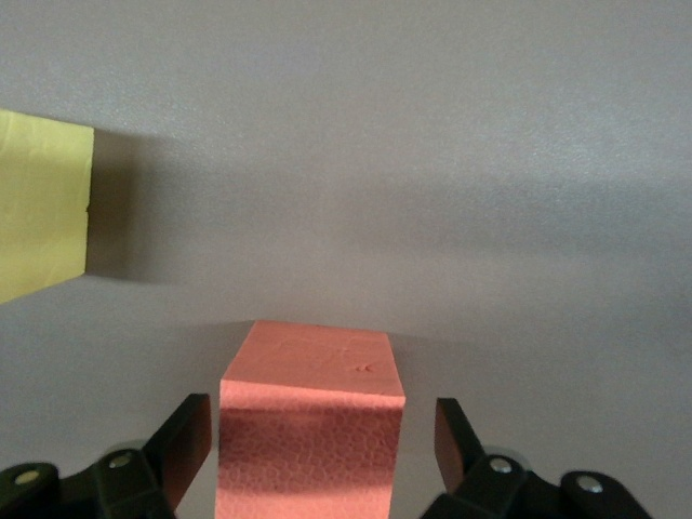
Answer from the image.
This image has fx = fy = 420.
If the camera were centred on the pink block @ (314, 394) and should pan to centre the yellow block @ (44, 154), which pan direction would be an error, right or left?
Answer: Right.
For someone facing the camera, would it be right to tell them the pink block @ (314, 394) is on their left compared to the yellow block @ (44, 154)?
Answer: Yes.
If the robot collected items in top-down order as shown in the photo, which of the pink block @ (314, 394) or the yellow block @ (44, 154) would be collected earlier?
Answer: The yellow block.
